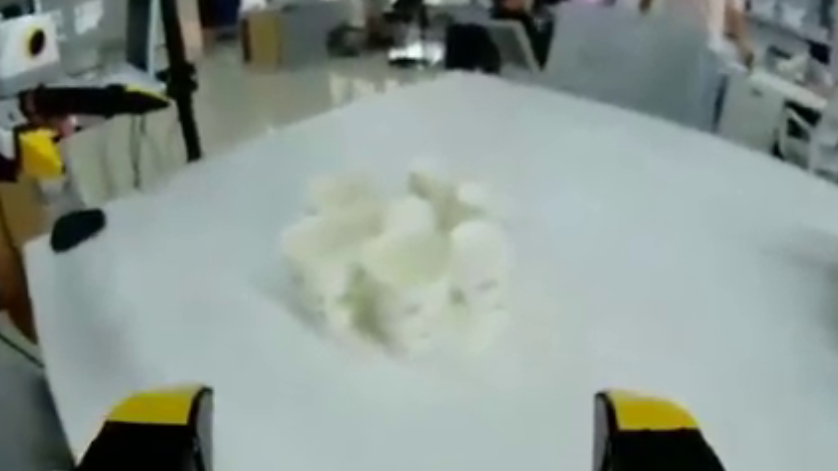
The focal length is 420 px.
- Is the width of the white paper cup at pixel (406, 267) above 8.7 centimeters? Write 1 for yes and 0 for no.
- 0
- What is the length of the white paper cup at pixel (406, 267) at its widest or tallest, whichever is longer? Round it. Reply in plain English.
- 10 centimeters end to end.
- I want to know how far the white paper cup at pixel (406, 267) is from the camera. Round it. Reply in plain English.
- Roughly 31 centimeters.
